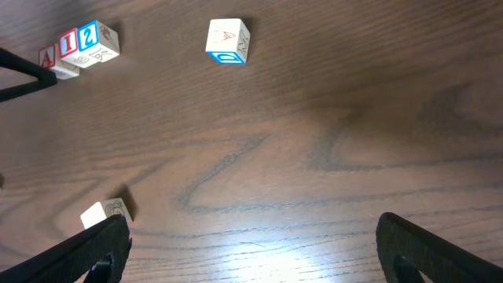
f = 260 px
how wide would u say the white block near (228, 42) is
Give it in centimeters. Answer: 3.8 centimeters
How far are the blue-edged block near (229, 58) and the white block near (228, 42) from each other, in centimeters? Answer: 1.7 centimeters
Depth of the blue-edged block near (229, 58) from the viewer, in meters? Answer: 0.238 meters
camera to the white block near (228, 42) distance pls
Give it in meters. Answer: 0.223 meters
